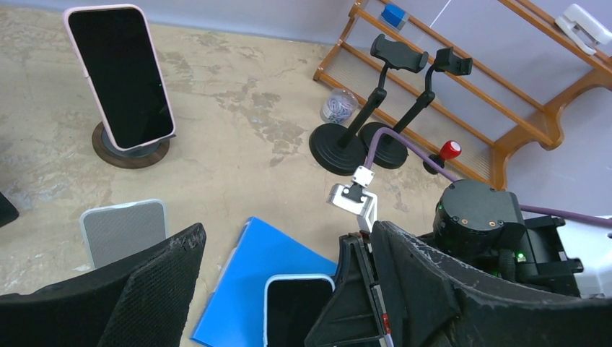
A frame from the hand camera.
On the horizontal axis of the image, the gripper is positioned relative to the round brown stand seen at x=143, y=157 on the right.
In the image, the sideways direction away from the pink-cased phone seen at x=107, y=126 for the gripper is right.
